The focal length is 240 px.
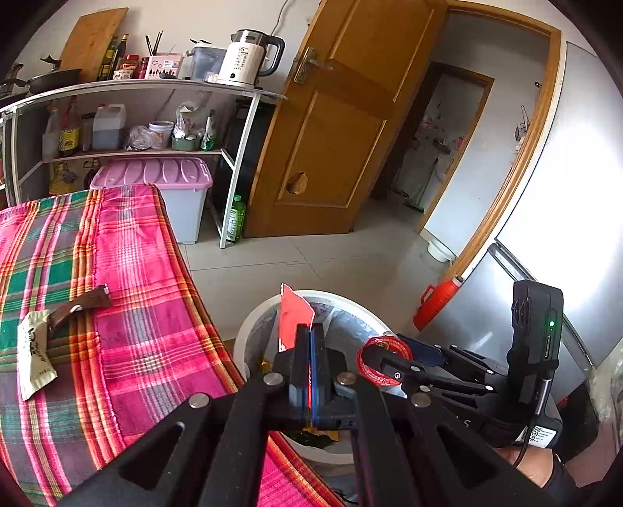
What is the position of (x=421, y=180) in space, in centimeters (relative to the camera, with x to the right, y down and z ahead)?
(168.6, -130.0, 309.5)

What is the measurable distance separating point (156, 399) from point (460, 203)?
97.79 inches

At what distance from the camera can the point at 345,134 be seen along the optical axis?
42.21 inches

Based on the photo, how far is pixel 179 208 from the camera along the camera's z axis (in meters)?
0.861

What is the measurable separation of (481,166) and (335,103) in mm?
1660

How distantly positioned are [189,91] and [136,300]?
1.193m

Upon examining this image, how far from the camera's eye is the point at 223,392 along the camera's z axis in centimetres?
16.1

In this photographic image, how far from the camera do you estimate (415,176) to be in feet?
9.729

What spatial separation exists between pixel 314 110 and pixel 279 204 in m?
0.501

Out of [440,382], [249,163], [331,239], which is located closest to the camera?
[440,382]

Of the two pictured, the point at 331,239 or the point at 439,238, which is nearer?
the point at 331,239

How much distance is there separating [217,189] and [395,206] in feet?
7.514

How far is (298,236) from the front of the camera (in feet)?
4.622

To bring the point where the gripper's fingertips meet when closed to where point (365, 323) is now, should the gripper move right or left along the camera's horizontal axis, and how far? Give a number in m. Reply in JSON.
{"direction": "right", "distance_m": 0.090}

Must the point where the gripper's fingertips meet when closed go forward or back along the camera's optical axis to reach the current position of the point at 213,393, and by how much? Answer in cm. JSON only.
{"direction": "forward", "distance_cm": 2.6}

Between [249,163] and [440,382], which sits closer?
[440,382]

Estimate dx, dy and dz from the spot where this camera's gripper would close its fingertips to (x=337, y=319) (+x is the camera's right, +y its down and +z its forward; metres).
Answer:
(0.047, 0.046, 0.240)

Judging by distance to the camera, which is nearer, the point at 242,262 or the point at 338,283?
the point at 242,262

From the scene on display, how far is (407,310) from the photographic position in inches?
48.38

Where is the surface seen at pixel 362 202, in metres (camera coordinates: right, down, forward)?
(0.363, -0.438, 1.523)

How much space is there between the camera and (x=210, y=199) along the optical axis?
124.8 centimetres

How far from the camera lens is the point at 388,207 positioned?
2.651 m

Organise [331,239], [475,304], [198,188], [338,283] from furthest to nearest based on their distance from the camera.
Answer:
[331,239] → [338,283] → [198,188] → [475,304]

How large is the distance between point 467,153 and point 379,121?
129.8cm

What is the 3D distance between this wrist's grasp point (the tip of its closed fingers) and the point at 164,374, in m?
0.124

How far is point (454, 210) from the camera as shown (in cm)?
197.0

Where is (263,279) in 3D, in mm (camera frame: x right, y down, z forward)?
(-191, 50, 1027)
